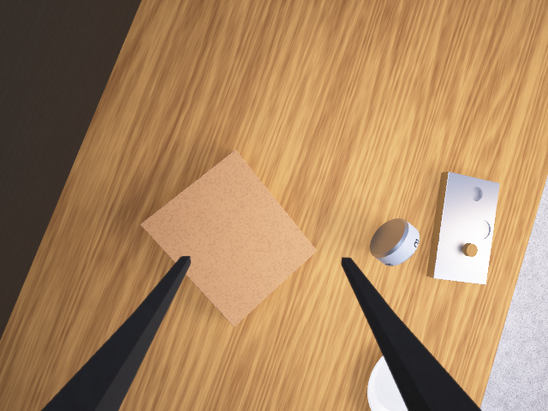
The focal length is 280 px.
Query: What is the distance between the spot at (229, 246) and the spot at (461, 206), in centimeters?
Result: 46.7
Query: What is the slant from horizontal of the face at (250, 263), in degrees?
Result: 0
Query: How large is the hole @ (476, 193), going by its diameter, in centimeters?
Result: 3.0
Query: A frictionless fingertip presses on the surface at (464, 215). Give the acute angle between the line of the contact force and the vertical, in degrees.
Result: 0
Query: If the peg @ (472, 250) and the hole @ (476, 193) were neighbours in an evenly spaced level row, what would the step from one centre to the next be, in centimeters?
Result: 11.5
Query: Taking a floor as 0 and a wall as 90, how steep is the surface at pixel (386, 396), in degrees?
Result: 0
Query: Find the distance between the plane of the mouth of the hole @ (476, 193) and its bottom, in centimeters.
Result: 0.4
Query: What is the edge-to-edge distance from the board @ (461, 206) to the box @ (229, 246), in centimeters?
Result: 25.6
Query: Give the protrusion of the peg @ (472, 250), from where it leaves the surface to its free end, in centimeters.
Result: 1.0
